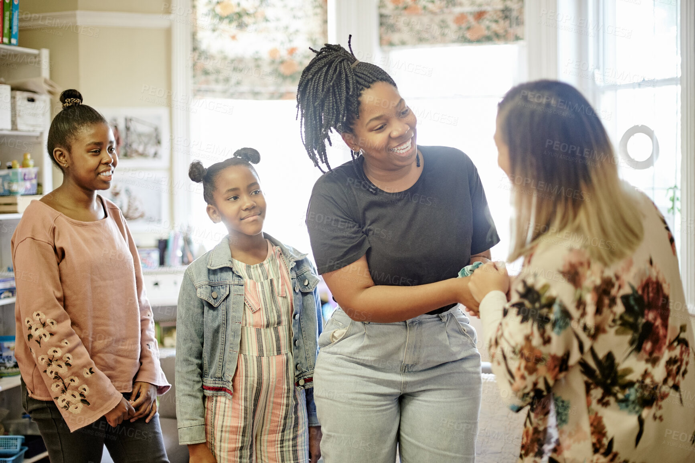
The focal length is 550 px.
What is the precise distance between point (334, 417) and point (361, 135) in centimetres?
66

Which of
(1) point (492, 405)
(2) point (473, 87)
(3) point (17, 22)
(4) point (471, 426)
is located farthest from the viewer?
(2) point (473, 87)

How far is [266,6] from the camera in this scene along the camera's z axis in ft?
11.2

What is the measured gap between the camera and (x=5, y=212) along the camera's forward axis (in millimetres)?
2689

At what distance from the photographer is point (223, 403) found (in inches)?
57.0

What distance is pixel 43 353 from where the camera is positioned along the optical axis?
56.2 inches

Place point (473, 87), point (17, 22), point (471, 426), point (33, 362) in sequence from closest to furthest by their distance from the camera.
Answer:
point (471, 426), point (33, 362), point (17, 22), point (473, 87)

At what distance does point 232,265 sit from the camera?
4.98ft

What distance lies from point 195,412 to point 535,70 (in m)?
2.64

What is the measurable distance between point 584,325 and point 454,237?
16.6 inches

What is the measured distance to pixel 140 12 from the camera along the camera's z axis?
3396mm

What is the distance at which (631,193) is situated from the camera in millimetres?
977

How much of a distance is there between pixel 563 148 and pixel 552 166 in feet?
0.12

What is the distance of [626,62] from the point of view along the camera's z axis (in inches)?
110

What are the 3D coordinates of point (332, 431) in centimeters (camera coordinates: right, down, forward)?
(-3, 45, 125)

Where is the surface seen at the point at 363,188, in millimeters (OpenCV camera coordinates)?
(39, -103, 1315)

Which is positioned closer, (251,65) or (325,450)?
(325,450)

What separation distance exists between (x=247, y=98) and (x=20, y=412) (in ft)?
7.02

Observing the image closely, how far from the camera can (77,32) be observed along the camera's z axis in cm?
335

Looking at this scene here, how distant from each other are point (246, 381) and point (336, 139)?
224 centimetres

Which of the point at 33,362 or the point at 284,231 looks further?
the point at 284,231

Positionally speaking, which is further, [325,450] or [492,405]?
[492,405]

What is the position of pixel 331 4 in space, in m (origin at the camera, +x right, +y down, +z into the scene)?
(-0.10, -1.42, 3.45)
